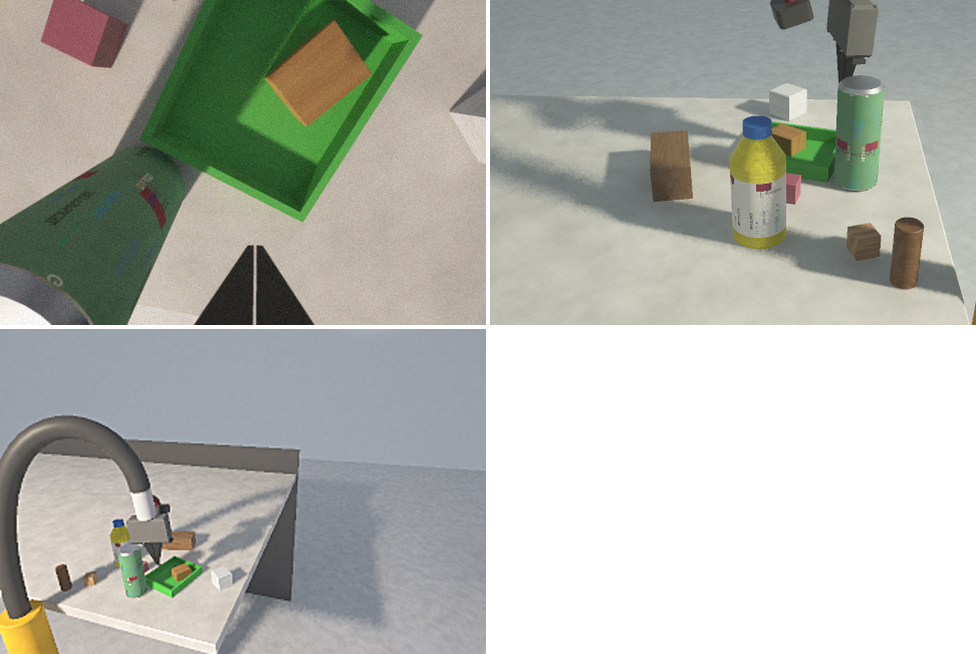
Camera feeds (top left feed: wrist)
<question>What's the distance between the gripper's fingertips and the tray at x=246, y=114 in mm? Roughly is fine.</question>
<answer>roughly 94 mm</answer>
